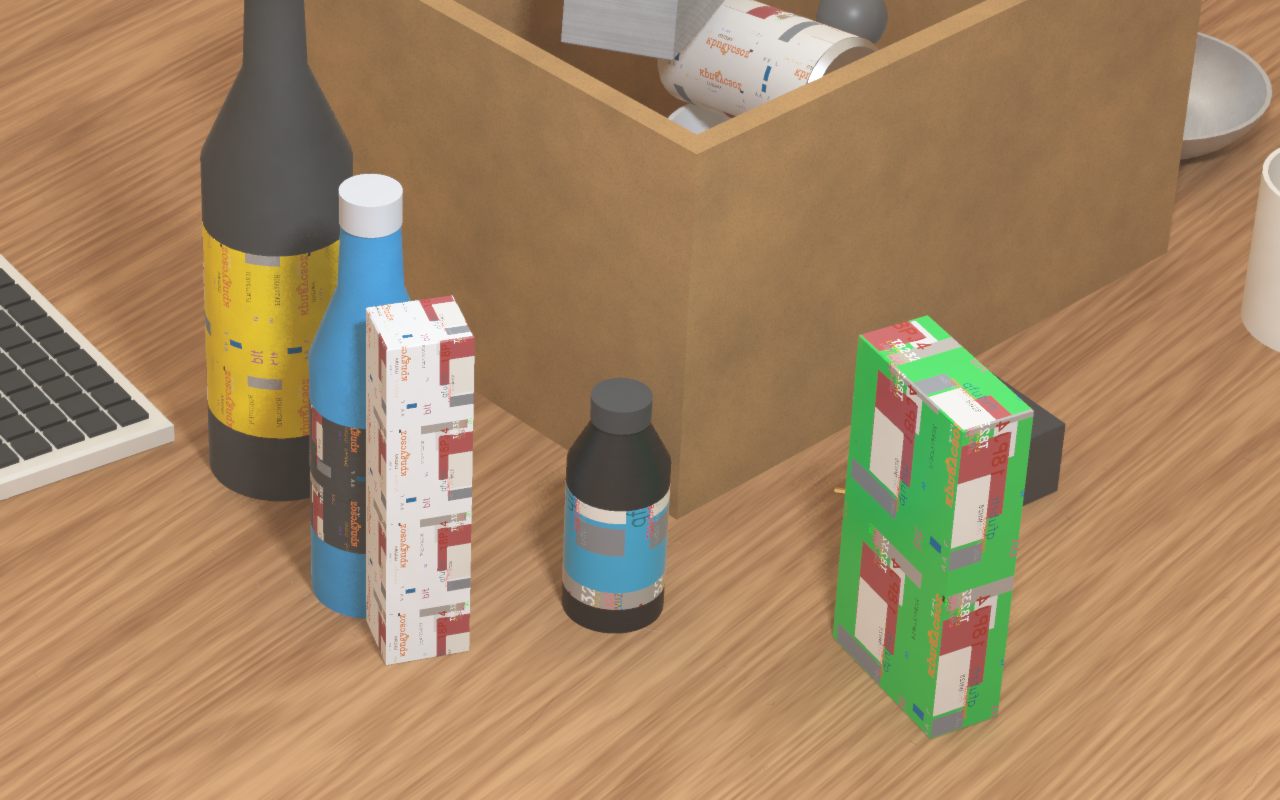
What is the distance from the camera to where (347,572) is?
188.2 cm

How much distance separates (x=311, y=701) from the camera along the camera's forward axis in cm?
184.0

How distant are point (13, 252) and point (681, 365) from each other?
451 millimetres

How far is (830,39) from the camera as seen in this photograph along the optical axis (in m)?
2.058

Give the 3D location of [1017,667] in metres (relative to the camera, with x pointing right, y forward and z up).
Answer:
(0.187, 1.884, -0.132)

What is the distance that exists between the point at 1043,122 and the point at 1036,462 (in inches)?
7.75

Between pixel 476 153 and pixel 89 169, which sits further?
pixel 89 169

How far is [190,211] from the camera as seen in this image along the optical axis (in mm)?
2206

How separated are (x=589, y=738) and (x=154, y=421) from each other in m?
0.330

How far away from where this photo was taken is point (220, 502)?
1.972 metres

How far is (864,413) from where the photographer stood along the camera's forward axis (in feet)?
5.938

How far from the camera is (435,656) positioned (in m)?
1.872

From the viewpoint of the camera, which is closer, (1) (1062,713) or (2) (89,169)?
(1) (1062,713)

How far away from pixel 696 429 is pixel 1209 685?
0.955 feet

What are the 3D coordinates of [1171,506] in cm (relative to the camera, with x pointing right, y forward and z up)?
(27.9, 200.2, -5.6)

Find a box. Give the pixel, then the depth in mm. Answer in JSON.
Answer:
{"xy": [419, 478], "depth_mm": 1808}

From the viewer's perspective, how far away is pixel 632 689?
1.858 metres

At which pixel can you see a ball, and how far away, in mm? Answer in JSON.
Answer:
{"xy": [855, 17], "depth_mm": 2097}
